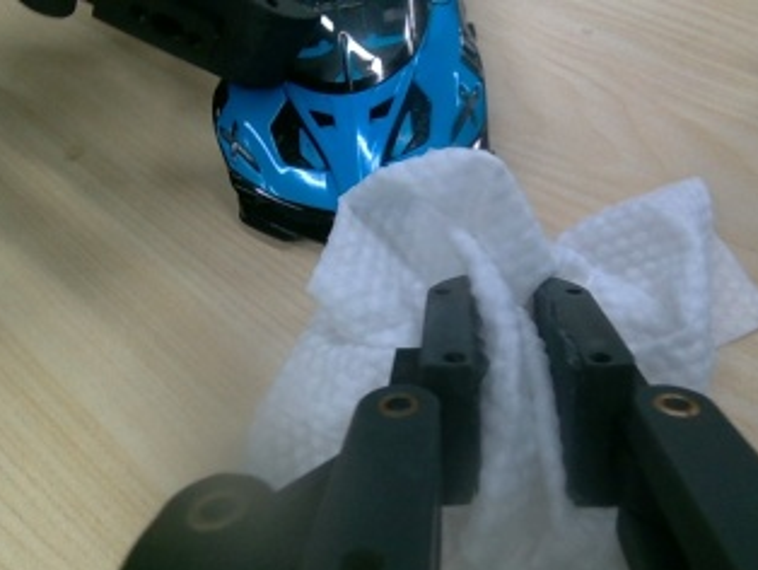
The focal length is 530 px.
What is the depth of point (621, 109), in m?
0.149
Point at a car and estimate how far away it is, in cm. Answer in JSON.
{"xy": [377, 102], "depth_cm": 12.3}
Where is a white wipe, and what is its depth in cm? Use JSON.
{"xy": [435, 223], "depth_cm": 9.3}
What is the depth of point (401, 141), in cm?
12.1
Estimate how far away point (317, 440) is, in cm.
8.7
